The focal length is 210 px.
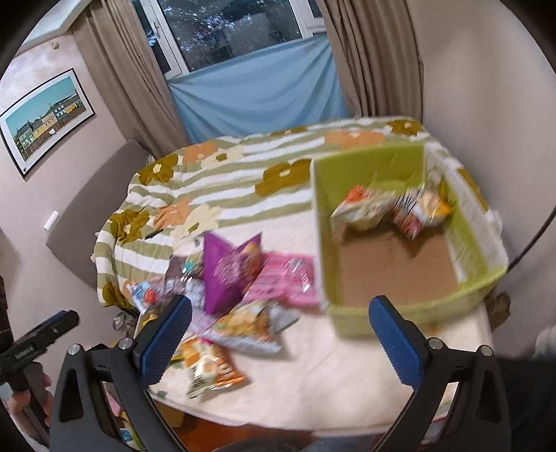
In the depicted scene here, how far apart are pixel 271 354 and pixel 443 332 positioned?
0.276 m

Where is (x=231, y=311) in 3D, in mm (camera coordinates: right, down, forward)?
(-73, 114, 312)

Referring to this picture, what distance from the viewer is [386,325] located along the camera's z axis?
0.086m

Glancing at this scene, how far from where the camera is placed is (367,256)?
362 mm

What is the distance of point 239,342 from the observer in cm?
27.3

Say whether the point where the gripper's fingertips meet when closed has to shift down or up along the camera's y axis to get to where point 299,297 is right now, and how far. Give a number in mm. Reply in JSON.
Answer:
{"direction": "down", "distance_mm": 51}

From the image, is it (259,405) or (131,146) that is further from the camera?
(131,146)

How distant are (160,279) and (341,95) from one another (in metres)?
1.550

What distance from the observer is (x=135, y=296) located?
0.360 metres

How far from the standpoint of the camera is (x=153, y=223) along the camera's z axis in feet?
3.223

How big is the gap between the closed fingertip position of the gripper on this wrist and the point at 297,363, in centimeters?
22.1

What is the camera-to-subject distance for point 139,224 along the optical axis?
3.183ft

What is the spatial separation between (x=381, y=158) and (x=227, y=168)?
0.863 m

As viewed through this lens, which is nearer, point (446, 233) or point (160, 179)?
point (446, 233)

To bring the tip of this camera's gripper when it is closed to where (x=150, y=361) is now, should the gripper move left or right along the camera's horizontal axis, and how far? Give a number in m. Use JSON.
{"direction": "left", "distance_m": 0.051}

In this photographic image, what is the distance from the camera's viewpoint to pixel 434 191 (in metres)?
0.336

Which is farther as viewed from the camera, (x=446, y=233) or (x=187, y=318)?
(x=446, y=233)

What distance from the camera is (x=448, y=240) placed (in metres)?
0.303

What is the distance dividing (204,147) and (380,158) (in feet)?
4.026

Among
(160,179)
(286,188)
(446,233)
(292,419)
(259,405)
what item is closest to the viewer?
(292,419)

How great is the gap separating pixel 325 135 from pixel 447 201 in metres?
0.828

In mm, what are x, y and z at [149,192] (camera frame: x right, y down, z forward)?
(-775, -272, 1086)

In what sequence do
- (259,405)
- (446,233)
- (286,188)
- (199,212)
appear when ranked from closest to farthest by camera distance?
(259,405)
(446,233)
(286,188)
(199,212)

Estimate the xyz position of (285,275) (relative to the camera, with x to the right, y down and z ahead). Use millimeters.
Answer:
(10, 58, 320)

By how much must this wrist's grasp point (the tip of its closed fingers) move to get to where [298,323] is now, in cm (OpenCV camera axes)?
(3.0, 10.3, 19.9)

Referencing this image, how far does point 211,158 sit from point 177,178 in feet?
0.807

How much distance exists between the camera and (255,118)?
56.27 inches
